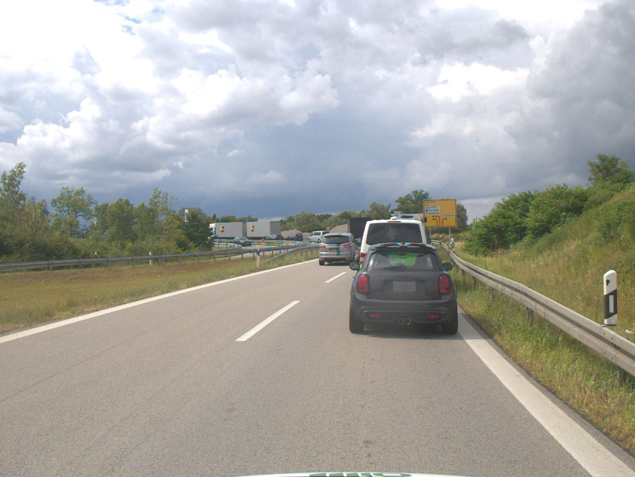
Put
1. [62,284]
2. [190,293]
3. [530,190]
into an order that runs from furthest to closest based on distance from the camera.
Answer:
[530,190] → [62,284] → [190,293]

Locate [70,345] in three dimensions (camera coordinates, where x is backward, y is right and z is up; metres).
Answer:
(-9.28, -3.55, -1.46)

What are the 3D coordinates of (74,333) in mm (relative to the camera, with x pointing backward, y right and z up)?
(-10339, -3904, -1452)

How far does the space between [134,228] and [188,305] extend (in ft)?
219

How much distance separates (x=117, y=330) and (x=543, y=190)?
172 ft

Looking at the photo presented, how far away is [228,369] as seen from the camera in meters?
7.58

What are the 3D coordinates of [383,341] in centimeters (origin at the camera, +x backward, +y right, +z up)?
(-970, 100, -148)

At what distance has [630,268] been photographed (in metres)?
18.9

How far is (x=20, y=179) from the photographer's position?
6565 centimetres

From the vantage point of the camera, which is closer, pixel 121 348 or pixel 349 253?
pixel 121 348

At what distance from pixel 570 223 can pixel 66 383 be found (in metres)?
35.8

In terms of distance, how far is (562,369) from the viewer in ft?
22.9

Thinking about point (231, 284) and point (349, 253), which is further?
point (349, 253)

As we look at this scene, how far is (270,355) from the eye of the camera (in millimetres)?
8366

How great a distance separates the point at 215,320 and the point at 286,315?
143 cm

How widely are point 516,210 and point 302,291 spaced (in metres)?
42.2

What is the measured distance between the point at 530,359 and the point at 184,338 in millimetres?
5101

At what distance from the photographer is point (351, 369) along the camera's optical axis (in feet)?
24.8

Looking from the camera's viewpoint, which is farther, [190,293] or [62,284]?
[62,284]

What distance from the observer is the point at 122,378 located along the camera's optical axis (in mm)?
6979

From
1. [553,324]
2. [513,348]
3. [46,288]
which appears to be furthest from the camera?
[46,288]

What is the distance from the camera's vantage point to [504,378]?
697 centimetres

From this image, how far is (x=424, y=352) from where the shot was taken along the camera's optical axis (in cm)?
865
